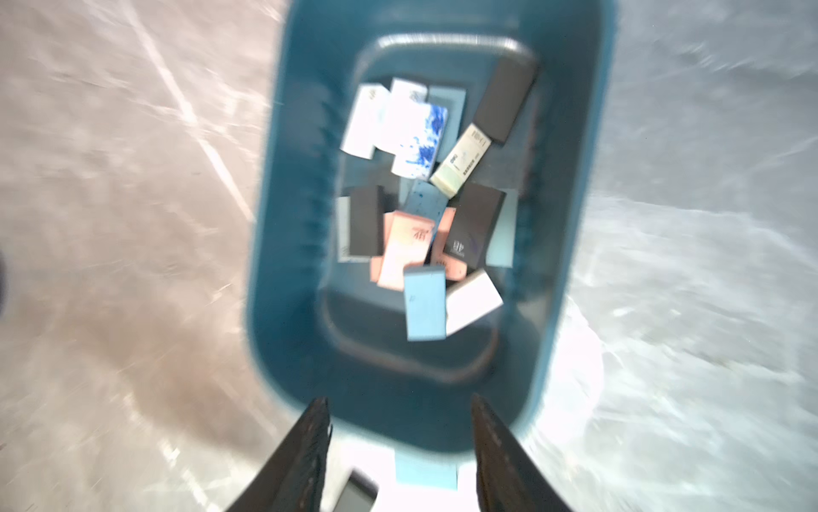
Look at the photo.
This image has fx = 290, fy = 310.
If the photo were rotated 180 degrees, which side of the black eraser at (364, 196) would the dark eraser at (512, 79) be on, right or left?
left
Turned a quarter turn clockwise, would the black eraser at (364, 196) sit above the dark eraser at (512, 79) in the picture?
yes
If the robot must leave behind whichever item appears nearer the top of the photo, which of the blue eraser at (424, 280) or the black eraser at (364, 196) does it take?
the blue eraser
